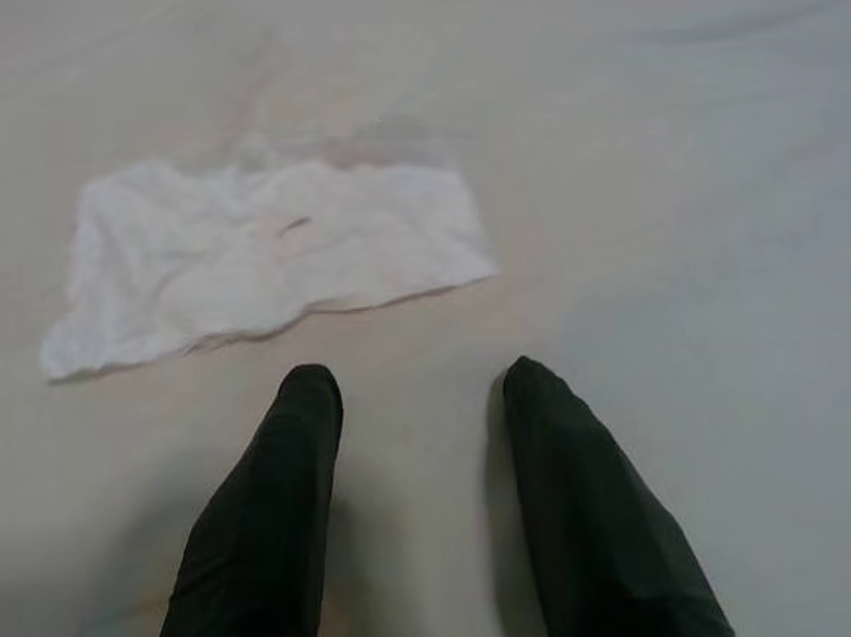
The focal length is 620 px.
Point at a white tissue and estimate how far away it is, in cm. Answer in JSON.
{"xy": [260, 259], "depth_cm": 12.0}
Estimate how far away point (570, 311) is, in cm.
10.8
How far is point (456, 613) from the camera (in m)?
0.083
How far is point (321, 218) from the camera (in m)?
0.125
